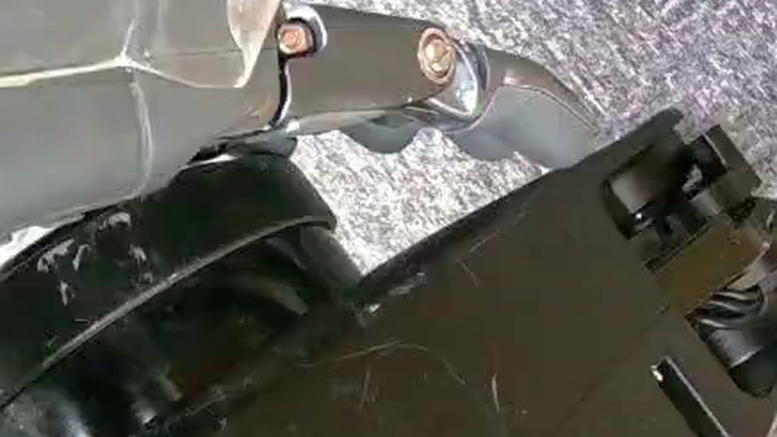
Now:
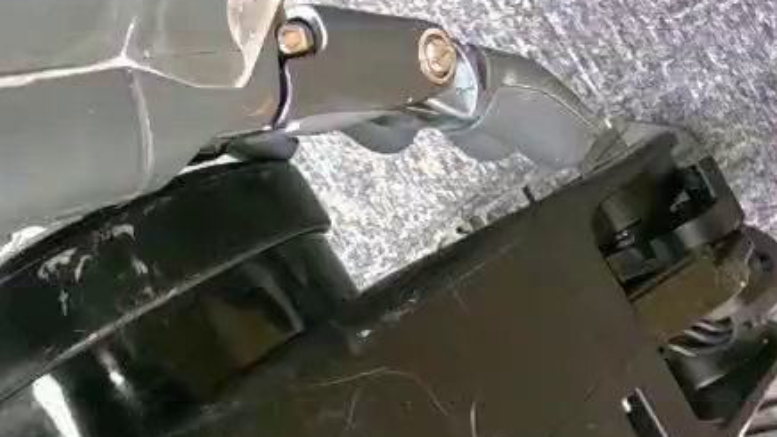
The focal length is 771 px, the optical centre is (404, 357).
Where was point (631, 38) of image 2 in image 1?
[632, 55]
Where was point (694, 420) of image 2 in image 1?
[733, 390]
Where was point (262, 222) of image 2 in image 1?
[262, 210]
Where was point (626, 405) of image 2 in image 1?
[657, 374]
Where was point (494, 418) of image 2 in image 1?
[517, 389]
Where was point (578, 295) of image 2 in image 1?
[594, 265]
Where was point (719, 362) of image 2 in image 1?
[753, 334]
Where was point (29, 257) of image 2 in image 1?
[29, 252]
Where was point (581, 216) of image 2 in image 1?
[588, 188]
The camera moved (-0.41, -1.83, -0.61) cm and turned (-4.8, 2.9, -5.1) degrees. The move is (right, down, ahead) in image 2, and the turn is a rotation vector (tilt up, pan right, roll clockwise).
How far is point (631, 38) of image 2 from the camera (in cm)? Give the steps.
Same point in image 1: (632, 55)
Lens distortion: small
Corrected for the turn = (632, 55) rotated by (4.8, -2.9, 5.1) degrees = (627, 4)
Parallax in y = 4 - 38 = -34 px
Pixels from centre = 4 - 357 = -353 px
Depth = (focal length × move down - pixels from centre × move ahead) / parallax = (771 × (-1.83) - (-353) × (-0.61)) / (-34) = (-1410.93 - 215.33) / (-34) = -1626.26 / (-34) = 47.8 cm
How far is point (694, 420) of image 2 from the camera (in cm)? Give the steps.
Same point in image 1: (733, 390)
Lens distortion: small
Corrected for the turn = (733, 390) rotated by (4.8, -2.9, 5.1) degrees = (686, 352)
Parallax in y = 352 - 420 = -68 px
Pixels from centre = 352 - 357 = -5 px
Depth = (focal length × move down - pixels from centre × move ahead) / parallax = (771 × (-1.83) - (-5) × (-0.61)) / (-68) = (-1410.93 - 3.05) / (-68) = -1413.98 / (-68) = 20.8 cm
